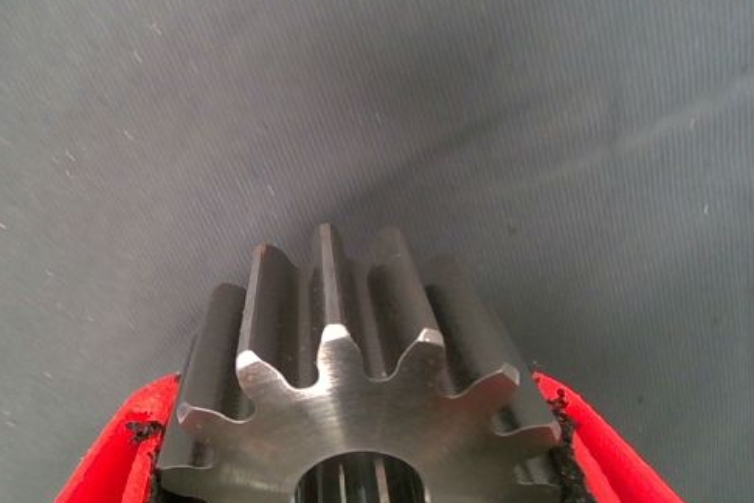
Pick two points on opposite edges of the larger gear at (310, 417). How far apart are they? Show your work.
Physical size ≈ 4.5 cm
Opposite edges: (176, 417), (553, 417)
Apparent size = 553 - 176 = 377 px
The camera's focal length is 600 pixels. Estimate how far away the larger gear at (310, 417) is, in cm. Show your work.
Distance from the camera = focal length · physical size / apparent size = 600 · 4.5 / 377 = 7.2 cm
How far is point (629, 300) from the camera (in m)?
0.146
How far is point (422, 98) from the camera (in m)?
0.129
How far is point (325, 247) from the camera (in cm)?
8.3
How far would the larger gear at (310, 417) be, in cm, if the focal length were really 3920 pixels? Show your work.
Distance from the camera = focal length · physical size / apparent size = 3920 · 4.5 / 377 = 46.8 cm
